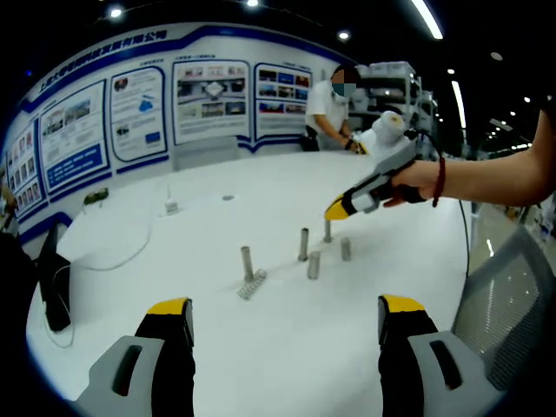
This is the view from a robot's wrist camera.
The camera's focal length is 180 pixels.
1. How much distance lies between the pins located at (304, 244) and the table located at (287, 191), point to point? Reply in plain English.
It's about 32.5 cm.
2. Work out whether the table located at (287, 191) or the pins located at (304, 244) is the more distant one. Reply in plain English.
Probably the table.
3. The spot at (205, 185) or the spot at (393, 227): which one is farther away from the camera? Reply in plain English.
The spot at (205, 185) sits farther back.
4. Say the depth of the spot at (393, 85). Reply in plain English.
It's roughly 179.7 cm from the lens.
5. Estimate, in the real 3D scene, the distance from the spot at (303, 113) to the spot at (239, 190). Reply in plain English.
About 241.6 cm apart.
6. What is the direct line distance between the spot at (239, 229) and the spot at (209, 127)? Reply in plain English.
It comes to 197.7 cm.
